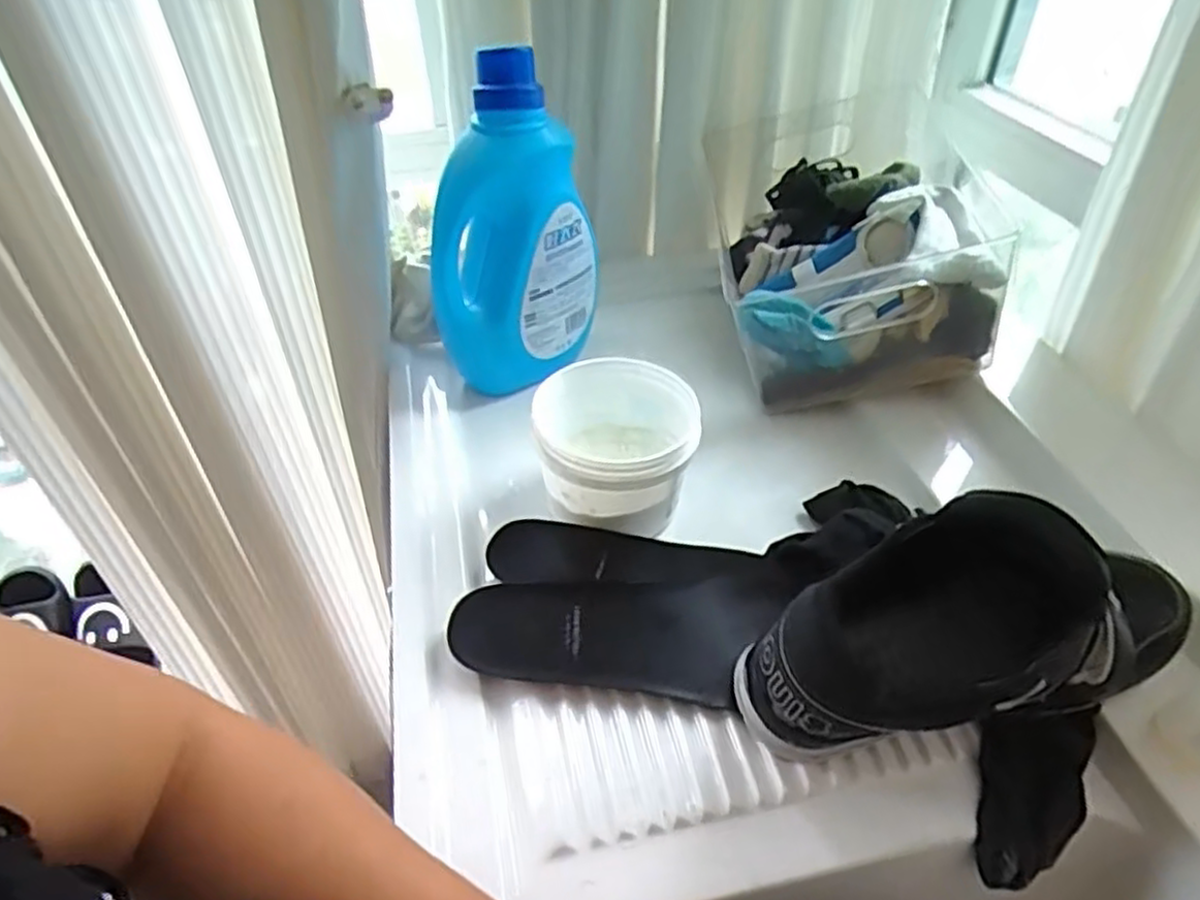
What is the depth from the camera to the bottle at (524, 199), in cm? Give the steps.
Opposite edges: (516, 45), (513, 392)
True size across the view ~ 31.6 cm
Apparent size = sqrt((516 - 513)**2 + (392 - 45)**2) = 347 px
Focal length ~ 750 px
Distance from the camera = focal length * true size / apparent size = 750 * 31.6 / 347 = 68.3 cm
